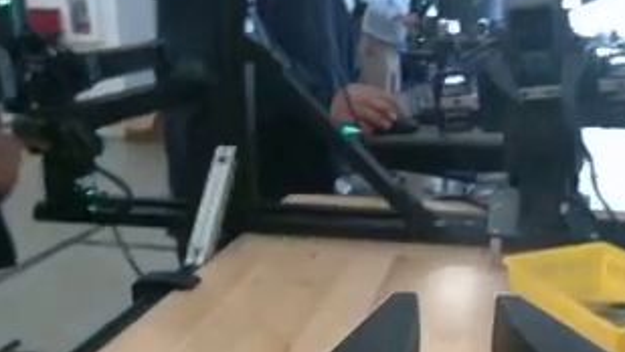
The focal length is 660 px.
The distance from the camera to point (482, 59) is 57.3 cm.
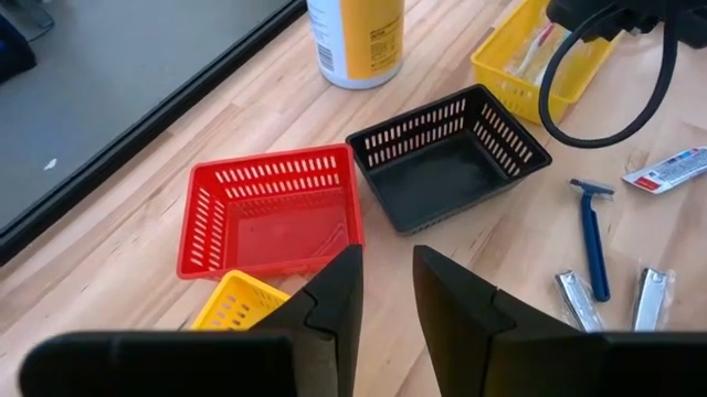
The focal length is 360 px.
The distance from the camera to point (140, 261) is 34.9 cm.
